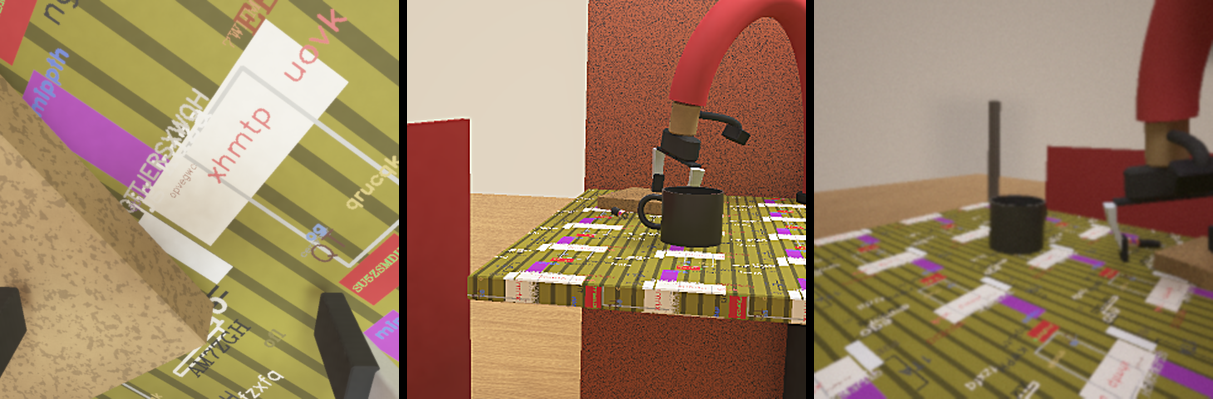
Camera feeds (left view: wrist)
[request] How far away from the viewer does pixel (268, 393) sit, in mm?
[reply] It's 195mm away.
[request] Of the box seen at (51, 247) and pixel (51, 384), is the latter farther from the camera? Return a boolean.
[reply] true
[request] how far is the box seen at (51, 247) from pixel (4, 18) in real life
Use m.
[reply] My estimate is 0.077m.
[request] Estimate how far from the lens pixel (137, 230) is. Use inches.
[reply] I'd estimate 6.2in.
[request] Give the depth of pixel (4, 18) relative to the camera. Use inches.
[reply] Roughly 5.3in.
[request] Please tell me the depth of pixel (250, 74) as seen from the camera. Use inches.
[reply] Looks like 5.0in.
